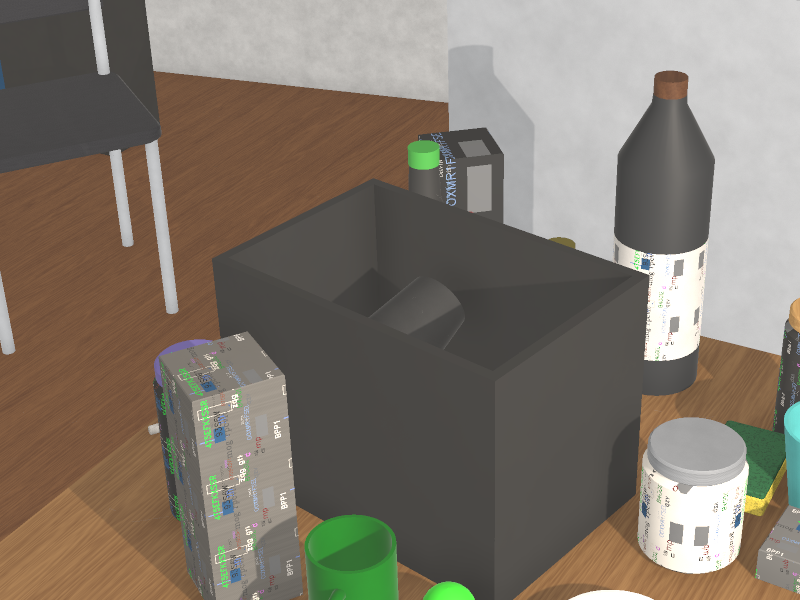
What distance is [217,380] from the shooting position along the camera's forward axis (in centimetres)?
105.2

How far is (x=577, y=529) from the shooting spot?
1.197m

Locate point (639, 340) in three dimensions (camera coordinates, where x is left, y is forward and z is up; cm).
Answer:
(-19.6, 117.5, -3.3)

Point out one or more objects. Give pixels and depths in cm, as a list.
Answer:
- jar [693, 495]: 112.2 cm
- box [233, 469]: 107.2 cm

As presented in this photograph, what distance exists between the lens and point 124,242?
11.917ft

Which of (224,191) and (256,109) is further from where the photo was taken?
(256,109)

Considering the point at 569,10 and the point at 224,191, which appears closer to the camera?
the point at 569,10

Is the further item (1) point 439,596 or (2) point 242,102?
(2) point 242,102

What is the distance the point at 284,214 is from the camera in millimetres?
3769

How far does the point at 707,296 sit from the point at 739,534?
24.01 inches

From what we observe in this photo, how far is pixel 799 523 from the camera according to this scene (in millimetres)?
1173

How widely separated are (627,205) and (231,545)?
1.588ft

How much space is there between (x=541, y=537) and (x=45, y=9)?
97.81 inches

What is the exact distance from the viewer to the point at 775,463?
4.110ft

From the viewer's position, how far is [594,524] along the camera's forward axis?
1.218 metres

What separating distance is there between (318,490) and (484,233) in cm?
26.3

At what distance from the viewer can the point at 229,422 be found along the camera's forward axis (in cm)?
105.1

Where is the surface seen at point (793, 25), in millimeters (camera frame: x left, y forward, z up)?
(-419, 1531, 292)
